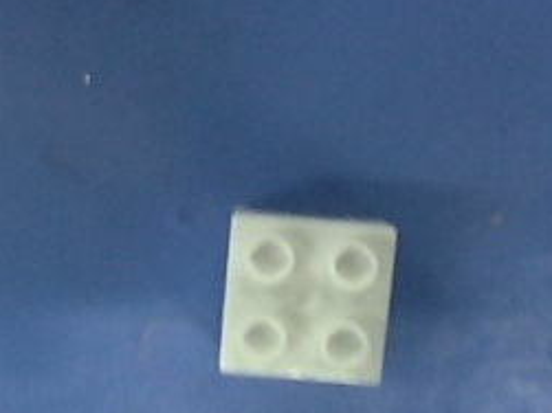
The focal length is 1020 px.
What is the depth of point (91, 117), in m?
0.217
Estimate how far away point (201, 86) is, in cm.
21.6
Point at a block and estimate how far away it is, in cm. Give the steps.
Pixel: (304, 277)
Edges: (224, 291), (388, 305)
Apparent span = sqrt((388 - 224)**2 + (305 - 291)**2) = 165 px
Actual span ~ 3.3 cm
Depth = focal length * actual span / apparent span = 1020 * 3.3 / 165 = 20.4 cm
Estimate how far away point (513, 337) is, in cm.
22.2
